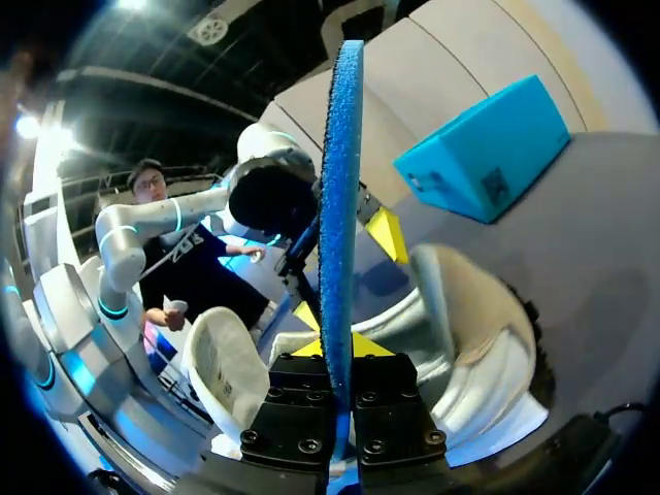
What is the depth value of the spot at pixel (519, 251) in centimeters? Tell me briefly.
The spot at pixel (519, 251) sits about 17.9 centimeters away.
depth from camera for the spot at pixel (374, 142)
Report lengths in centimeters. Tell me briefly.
It's about 150.7 centimeters away.
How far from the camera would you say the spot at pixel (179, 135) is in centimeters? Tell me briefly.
The camera is 337.4 centimeters from the spot at pixel (179, 135).
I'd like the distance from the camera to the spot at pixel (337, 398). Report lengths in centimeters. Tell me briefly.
The camera is 7.2 centimeters from the spot at pixel (337, 398).
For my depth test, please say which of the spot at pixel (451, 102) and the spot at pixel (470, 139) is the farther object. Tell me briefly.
The spot at pixel (451, 102) is further away.
